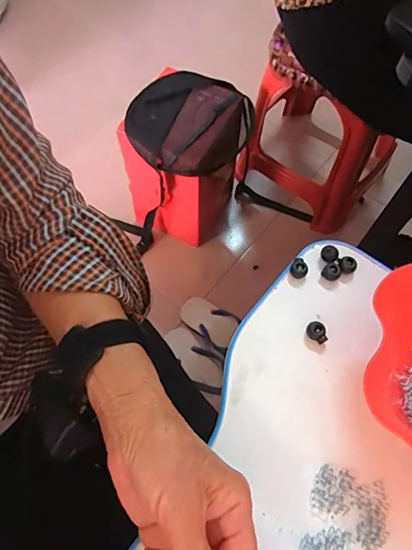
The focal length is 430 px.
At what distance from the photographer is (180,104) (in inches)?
35.74

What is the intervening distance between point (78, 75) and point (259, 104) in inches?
52.21

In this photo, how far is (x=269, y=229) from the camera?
1178 millimetres

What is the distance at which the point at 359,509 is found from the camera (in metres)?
0.309

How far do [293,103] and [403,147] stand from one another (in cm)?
35.8

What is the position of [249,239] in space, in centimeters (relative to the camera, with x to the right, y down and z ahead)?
(11.8, -9.8, 118.1)

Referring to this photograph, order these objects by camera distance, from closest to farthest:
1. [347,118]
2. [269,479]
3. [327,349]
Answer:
[269,479]
[327,349]
[347,118]

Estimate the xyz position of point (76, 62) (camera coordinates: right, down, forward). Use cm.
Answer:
(-59.9, -97.8, 198.0)

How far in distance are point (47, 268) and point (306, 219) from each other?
0.969 m

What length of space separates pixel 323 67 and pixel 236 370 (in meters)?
0.692

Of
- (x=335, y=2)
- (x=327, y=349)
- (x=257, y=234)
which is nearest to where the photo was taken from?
(x=327, y=349)

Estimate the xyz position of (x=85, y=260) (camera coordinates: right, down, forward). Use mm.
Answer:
(-94, -11, 333)

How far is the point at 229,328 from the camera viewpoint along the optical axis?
1021mm

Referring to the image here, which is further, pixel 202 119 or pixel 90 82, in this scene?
pixel 90 82

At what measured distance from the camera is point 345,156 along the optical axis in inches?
37.59

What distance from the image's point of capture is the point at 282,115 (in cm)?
135.1

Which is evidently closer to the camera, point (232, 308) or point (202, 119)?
point (202, 119)

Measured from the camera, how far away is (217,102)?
92.1cm

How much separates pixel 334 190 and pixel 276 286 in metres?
0.724

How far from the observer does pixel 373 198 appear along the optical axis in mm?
1271

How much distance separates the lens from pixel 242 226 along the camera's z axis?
1.199 meters

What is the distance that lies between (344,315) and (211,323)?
0.678 meters

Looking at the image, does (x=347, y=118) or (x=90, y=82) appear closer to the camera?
(x=347, y=118)
